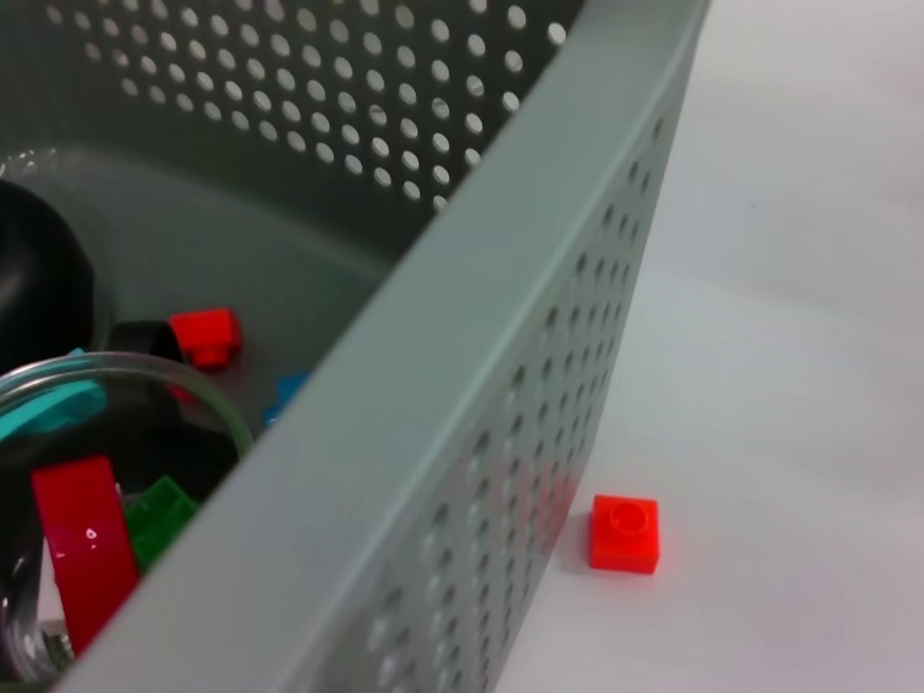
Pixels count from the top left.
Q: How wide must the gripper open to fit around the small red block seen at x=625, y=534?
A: 0.017 m
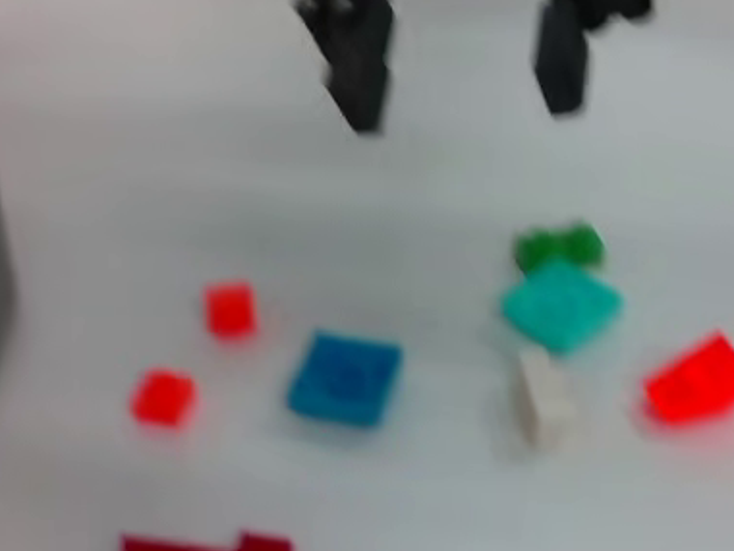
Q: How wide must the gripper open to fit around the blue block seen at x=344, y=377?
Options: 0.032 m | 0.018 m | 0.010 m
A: 0.032 m
